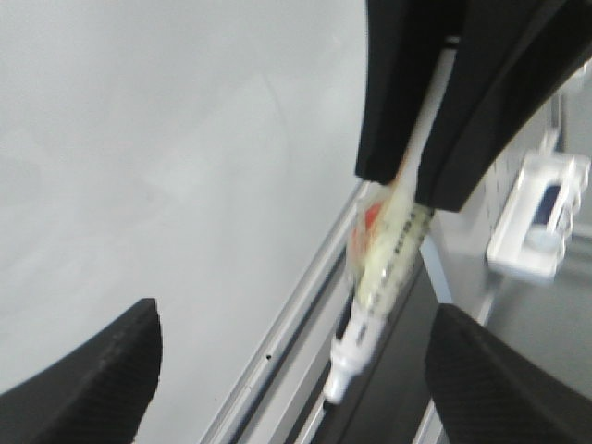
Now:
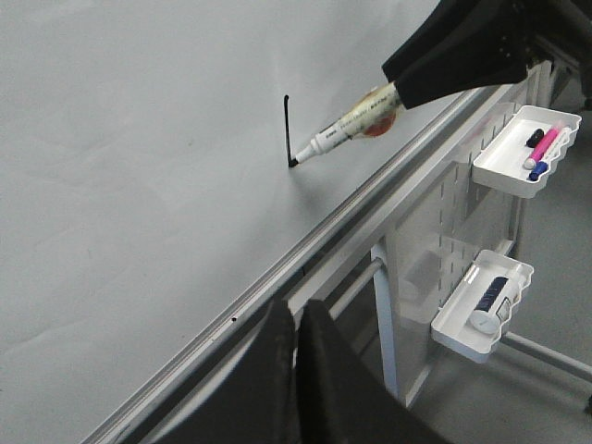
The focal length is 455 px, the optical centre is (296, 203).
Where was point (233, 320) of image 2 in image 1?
[268, 358]
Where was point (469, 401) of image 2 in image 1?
[536, 303]
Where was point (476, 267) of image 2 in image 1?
[524, 174]
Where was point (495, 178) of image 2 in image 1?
hidden
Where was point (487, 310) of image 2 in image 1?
[544, 226]
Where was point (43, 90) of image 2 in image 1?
out of view
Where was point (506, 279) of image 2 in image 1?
[559, 186]
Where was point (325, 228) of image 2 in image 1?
[349, 215]
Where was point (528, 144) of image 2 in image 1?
hidden
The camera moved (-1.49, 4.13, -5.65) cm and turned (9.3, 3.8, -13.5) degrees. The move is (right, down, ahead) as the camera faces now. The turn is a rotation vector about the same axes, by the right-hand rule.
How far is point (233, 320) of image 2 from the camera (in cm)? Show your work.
Same point in image 1: (268, 358)
Lens distortion: small
Corrected for the turn = (268, 358) rotated by (-9.3, -3.8, 13.5) degrees = (187, 432)
Parallax in y = 432 - 320 = 112 px
Pixels from centre = 432 - 203 = 229 px
Depth = (focal length * move down - pixels from centre * move ahead) / parallax = (455 * 4.13 - 229 * (-5.65)) / 112 = (1879.15 - (-1293.85)) / 112 = 3173 / 112 = 28.3 cm
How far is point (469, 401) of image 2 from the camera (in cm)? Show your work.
Same point in image 1: (536, 303)
Lens distortion: small
Corrected for the turn = (536, 303) rotated by (-9.3, -3.8, 13.5) degrees = (473, 432)
Parallax in y = 432 - 401 = 31 px
Pixels from centre = 432 - 203 = 229 px
Depth = (focal length * move down - pixels from centre * move ahead) / parallax = (455 * 4.13 - 229 * (-5.65)) / 31 = (1879.15 - (-1293.85)) / 31 = 3173 / 31 = 102.4 cm
